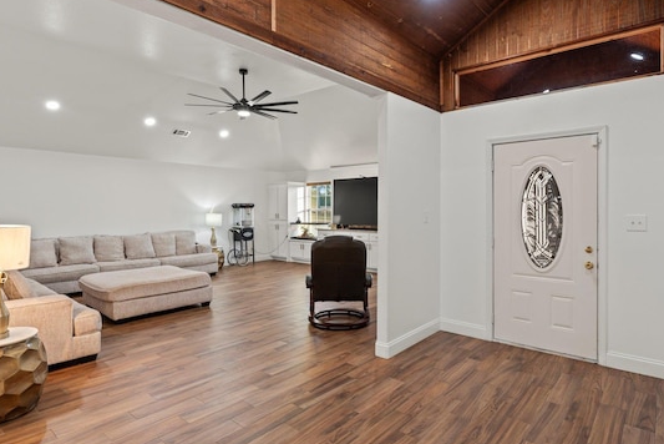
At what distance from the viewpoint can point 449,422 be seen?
258cm

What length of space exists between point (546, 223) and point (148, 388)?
12.6 feet

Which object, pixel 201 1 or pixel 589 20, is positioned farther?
pixel 589 20

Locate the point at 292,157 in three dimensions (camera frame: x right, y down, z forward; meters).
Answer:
(-0.99, -1.61, 9.58)

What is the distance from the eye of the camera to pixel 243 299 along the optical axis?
613cm

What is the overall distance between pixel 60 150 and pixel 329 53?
643 centimetres

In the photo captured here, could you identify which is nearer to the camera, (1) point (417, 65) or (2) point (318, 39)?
(2) point (318, 39)

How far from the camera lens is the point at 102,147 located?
24.2 ft

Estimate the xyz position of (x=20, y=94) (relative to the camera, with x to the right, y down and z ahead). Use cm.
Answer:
(-444, -183, 557)

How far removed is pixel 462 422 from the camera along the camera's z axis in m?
2.58

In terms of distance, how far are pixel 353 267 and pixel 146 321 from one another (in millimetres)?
2788

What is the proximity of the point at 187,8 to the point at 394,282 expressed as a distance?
2.76 m

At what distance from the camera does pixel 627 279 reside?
323cm

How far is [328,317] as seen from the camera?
16.5ft

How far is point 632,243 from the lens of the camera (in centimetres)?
320

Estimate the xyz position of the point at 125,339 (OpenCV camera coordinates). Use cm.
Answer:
(-228, 130, 436)

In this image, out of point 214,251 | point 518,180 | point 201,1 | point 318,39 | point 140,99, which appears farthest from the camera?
point 214,251

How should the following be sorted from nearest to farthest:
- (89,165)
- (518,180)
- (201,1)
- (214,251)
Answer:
(201,1) → (518,180) → (89,165) → (214,251)

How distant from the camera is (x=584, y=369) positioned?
3.31 m

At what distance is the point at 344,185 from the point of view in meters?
9.04

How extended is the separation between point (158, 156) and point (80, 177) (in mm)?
1474

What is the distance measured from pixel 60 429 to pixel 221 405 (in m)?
1.00

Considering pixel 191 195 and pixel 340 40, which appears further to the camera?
pixel 191 195
